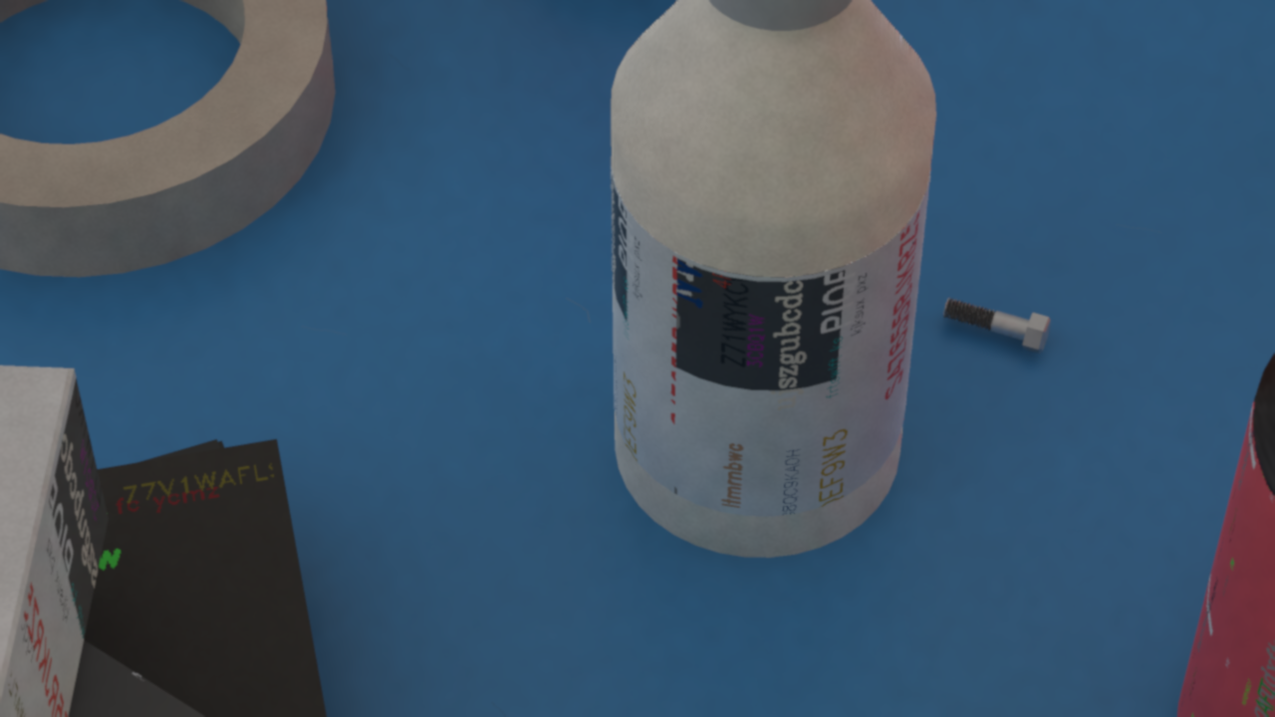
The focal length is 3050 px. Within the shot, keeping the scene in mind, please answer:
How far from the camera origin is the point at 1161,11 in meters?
0.76

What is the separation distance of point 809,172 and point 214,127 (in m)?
0.19

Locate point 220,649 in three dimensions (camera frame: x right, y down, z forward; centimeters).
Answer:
(-8.2, 5.7, 59.7)

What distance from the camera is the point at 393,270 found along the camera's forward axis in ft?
2.31

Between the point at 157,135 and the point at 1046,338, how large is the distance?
20.8 centimetres

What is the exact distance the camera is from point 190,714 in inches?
22.28

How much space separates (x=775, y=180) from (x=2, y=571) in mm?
158

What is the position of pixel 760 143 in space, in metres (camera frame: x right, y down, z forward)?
(0.023, -0.040, 0.566)

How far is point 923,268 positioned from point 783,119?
14.9cm

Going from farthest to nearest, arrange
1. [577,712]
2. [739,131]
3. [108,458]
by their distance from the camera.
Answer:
[108,458] → [577,712] → [739,131]

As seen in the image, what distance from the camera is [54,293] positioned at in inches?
27.62

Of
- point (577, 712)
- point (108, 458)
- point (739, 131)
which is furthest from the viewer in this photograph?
point (108, 458)

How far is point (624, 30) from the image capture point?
756 millimetres

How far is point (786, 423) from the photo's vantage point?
0.62 m

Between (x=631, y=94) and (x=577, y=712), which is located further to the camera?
(x=577, y=712)

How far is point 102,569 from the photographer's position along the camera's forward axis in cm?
60.9

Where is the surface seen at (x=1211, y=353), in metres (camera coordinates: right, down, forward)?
(0.130, -0.001, 0.690)

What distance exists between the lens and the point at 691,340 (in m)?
0.60

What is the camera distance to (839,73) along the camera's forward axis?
0.56 meters

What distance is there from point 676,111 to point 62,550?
140 mm

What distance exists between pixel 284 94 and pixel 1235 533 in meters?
0.26

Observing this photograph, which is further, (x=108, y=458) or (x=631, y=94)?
(x=108, y=458)
